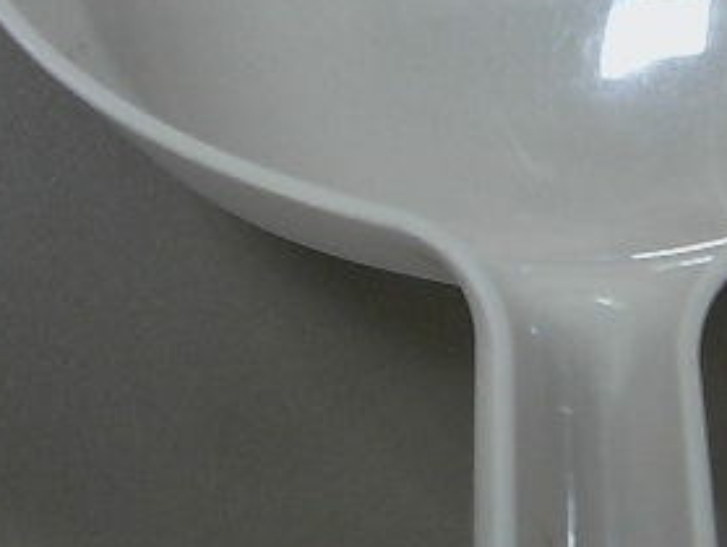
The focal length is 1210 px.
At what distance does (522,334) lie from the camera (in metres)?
0.162

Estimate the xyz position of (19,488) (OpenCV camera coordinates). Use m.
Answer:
(-0.065, 0.041, 0.248)

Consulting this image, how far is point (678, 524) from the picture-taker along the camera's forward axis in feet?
0.499

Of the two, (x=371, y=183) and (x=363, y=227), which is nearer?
(x=363, y=227)

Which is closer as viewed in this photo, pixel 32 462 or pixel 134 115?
pixel 134 115

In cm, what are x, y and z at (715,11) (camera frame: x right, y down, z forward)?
(7.6, -5.6, 25.2)

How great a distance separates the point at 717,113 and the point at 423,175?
2.50 inches

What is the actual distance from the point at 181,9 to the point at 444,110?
0.190 ft

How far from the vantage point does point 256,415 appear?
0.249 meters

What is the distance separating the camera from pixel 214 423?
249mm

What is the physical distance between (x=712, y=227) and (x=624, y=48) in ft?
0.142

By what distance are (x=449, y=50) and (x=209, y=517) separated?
0.105 m

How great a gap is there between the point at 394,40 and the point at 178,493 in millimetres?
101

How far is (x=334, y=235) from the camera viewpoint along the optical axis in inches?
6.87

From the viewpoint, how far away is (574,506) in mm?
159

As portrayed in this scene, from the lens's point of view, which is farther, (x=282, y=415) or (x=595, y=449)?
(x=282, y=415)

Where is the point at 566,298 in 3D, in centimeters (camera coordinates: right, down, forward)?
(2.8, 0.4, 16.7)

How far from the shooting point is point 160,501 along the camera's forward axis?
0.807 ft

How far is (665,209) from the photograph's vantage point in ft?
0.795

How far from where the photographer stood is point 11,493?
0.813 feet

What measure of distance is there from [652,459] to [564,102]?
110 millimetres
